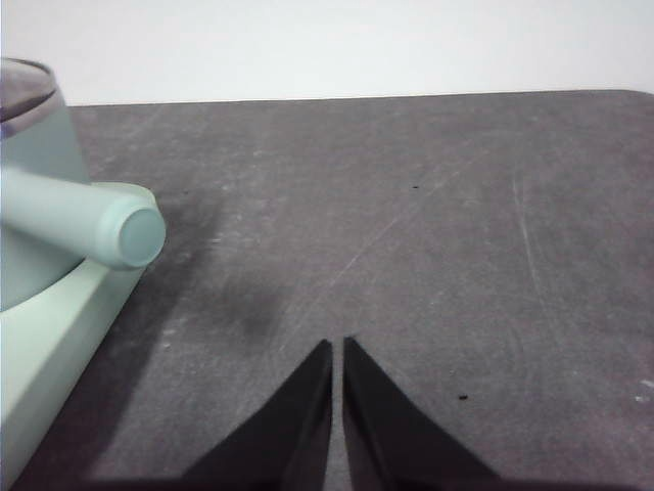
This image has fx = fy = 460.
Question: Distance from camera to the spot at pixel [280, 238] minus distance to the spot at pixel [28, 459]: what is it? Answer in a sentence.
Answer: From the camera, the spot at pixel [280, 238] is more distant than the spot at pixel [28, 459] by 17.7 centimeters.

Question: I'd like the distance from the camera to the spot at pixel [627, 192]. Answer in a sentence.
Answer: The depth of the spot at pixel [627, 192] is 42.1 centimeters.

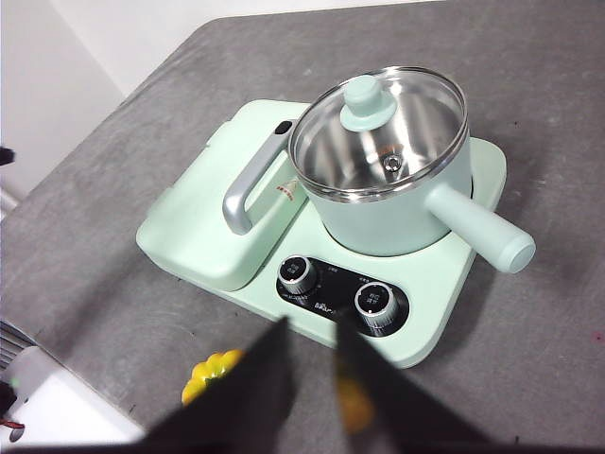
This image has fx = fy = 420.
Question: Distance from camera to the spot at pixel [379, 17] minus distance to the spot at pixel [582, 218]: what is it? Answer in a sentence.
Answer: From the camera, the spot at pixel [379, 17] is more distant than the spot at pixel [582, 218] by 35.5 centimeters.

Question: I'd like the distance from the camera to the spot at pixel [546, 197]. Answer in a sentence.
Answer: The depth of the spot at pixel [546, 197] is 43.4 centimeters.

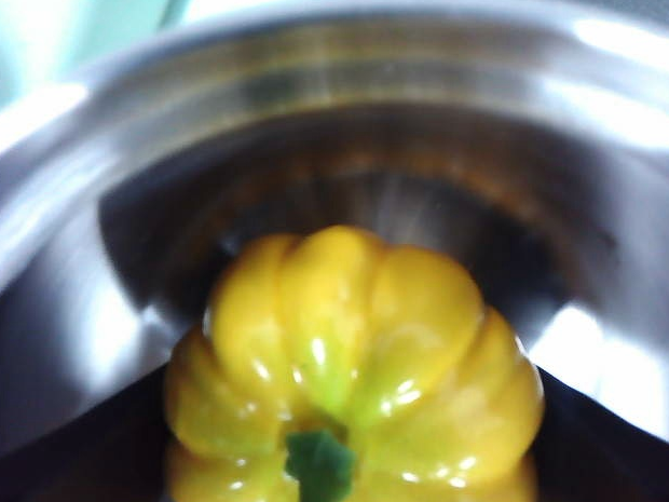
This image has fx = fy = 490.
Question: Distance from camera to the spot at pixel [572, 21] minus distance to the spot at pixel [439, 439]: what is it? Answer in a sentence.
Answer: From the camera, the spot at pixel [572, 21] is more distant than the spot at pixel [439, 439] by 5.6 centimeters.

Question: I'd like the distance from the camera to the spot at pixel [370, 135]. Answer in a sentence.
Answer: The depth of the spot at pixel [370, 135] is 12.6 centimeters.

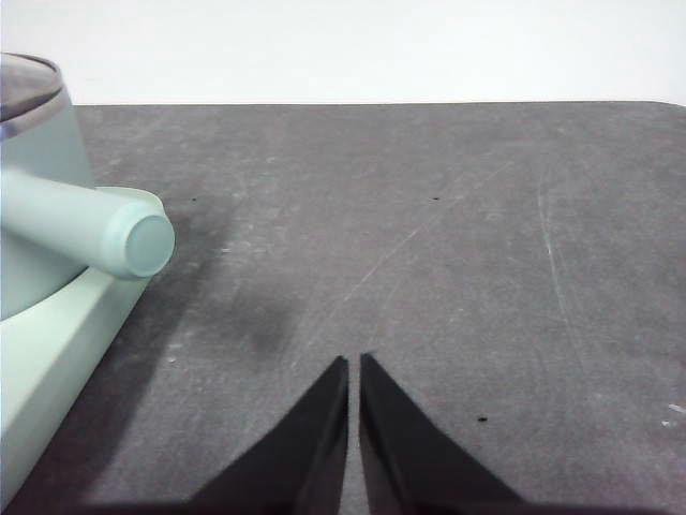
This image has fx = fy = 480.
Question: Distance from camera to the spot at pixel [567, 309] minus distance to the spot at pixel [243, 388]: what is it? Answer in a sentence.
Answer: From the camera, the spot at pixel [567, 309] is more distant than the spot at pixel [243, 388] by 5.2 centimeters.

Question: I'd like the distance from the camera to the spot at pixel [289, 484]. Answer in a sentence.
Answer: The depth of the spot at pixel [289, 484] is 7.0 centimeters.

